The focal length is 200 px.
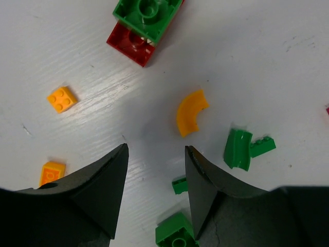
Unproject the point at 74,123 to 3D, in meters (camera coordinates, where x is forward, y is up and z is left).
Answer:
(0.175, 0.001, 0.078)

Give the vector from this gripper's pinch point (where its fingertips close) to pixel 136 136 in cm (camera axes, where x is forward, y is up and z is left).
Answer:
(3.2, 0.8, 1.8)

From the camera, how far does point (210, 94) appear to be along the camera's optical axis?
17.6 centimetres

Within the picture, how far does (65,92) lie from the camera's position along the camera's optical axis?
162mm

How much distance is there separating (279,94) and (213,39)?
0.254 feet

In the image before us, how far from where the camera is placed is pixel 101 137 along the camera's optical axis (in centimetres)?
17.9

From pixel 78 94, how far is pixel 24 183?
0.100 meters

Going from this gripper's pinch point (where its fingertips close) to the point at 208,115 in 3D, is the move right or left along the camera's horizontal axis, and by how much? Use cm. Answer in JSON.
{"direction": "right", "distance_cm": 4.6}

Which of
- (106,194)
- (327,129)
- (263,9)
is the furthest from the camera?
(327,129)

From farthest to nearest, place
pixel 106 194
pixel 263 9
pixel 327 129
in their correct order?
pixel 327 129, pixel 263 9, pixel 106 194

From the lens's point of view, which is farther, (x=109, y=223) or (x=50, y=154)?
(x=50, y=154)

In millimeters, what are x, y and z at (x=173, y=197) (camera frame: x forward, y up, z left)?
(196, -71, -9)

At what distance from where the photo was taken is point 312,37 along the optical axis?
0.560ft

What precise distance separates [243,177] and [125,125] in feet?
0.410

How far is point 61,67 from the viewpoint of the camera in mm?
165

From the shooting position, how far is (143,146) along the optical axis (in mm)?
183

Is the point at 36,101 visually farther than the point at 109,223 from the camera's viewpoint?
Yes

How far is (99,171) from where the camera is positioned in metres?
0.092

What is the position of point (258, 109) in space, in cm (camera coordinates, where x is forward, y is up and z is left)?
(18.2, 1.4, -8.6)

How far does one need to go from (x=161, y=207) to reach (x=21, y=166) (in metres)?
0.136

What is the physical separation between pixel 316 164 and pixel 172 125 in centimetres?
15.0

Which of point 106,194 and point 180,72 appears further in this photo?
point 180,72

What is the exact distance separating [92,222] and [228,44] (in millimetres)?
162

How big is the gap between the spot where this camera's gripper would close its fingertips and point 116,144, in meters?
0.049

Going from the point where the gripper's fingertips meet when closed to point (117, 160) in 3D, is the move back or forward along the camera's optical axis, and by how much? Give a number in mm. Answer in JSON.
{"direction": "back", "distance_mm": 32}

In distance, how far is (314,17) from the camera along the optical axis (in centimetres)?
16.7

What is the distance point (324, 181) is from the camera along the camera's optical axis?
0.664 feet
